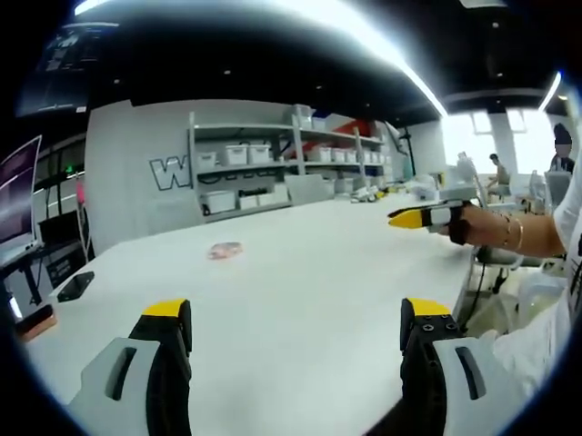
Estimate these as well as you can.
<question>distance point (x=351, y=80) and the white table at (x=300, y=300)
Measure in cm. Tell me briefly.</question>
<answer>Straight-line distance, point (x=351, y=80) to the white table at (x=300, y=300): 430 centimeters.</answer>
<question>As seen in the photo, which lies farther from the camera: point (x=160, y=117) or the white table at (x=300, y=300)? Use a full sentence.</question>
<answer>Comparing how far point (x=160, y=117) and the white table at (x=300, y=300) are from the camera, the farther is point (x=160, y=117).</answer>
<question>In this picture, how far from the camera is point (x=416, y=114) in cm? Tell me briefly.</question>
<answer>The picture puts point (x=416, y=114) at a depth of 403 centimeters.</answer>
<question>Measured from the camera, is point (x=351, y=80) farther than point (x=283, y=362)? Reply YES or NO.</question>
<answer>YES.</answer>
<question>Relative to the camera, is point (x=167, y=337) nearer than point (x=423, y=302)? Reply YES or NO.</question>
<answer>YES.</answer>
